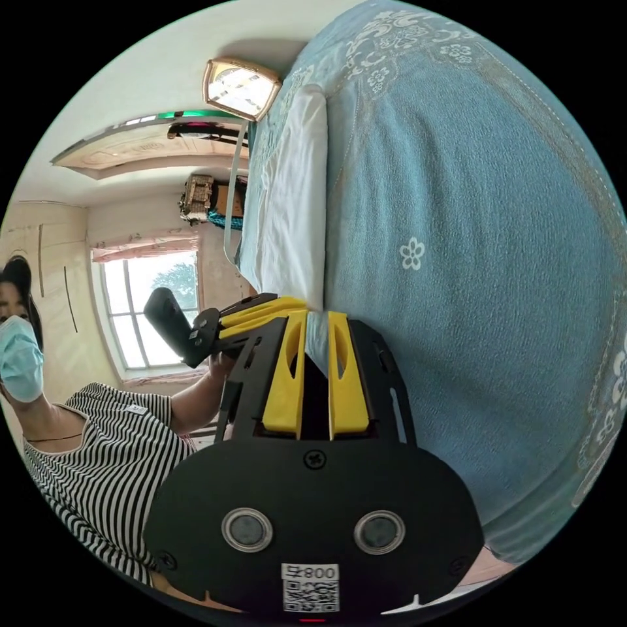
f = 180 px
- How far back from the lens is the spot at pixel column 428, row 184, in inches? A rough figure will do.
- ~3 inches
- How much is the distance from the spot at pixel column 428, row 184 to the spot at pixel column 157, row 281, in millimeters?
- ~4085 millimeters
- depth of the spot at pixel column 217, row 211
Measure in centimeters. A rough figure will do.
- ~201 centimeters
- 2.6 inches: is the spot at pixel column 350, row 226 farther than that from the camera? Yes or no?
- yes
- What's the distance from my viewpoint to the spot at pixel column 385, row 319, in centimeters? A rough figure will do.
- ~12 centimeters
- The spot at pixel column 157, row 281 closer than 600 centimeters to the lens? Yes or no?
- yes
